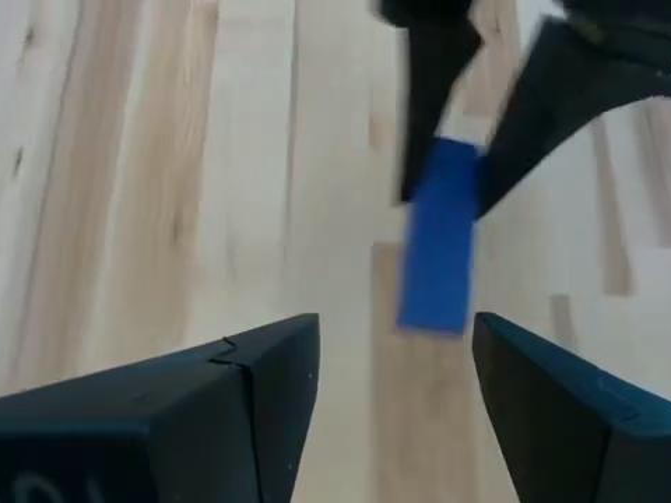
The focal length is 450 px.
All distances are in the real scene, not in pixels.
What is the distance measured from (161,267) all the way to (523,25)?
24.7 cm

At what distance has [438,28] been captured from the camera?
0.447 ft

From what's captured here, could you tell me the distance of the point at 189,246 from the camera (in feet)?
0.749

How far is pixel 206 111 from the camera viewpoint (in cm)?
24.9

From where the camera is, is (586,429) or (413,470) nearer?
(586,429)

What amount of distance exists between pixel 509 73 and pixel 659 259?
0.426 feet

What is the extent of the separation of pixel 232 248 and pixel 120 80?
0.118 meters

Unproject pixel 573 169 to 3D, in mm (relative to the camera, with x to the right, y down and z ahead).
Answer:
(129, -44, 239)

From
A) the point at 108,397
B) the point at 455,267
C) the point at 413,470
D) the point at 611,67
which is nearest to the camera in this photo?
the point at 108,397

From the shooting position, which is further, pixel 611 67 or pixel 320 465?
pixel 320 465

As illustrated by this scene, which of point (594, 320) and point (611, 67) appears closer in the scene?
point (611, 67)

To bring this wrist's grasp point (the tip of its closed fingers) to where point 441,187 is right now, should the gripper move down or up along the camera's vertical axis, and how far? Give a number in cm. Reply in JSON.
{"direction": "up", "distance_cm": 4.6}

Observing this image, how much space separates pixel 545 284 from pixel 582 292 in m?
0.019

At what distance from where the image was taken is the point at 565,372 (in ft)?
0.235

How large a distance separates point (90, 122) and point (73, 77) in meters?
0.031

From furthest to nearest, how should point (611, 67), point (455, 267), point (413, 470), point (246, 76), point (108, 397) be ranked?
point (246, 76) → point (413, 470) → point (455, 267) → point (611, 67) → point (108, 397)

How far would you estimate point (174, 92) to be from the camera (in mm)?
252

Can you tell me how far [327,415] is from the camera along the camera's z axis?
0.206 meters

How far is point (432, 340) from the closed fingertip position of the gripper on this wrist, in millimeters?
113

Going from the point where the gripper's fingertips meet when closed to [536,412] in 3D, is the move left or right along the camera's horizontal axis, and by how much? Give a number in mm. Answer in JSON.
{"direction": "right", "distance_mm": 19}

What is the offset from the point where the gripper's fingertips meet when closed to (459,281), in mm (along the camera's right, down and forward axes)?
(33, -9, 65)

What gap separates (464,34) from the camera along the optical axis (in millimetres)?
137

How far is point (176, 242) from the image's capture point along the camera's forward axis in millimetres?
229

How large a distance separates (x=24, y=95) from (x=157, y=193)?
0.316ft

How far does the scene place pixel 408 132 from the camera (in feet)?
0.551

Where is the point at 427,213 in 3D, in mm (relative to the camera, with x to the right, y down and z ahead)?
(37, -16, 182)

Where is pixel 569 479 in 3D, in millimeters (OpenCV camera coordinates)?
(35, 34, 65)
